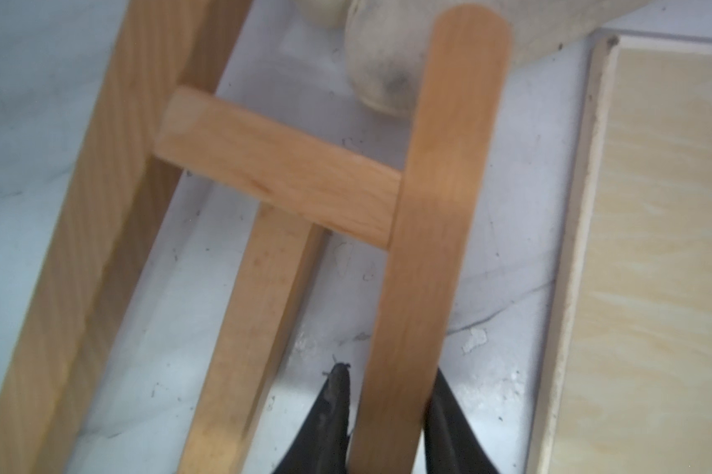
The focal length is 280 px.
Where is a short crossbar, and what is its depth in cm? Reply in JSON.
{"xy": [277, 181], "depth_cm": 6.8}
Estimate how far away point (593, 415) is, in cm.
9.8
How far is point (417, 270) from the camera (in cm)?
6.8
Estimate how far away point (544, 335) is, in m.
0.099
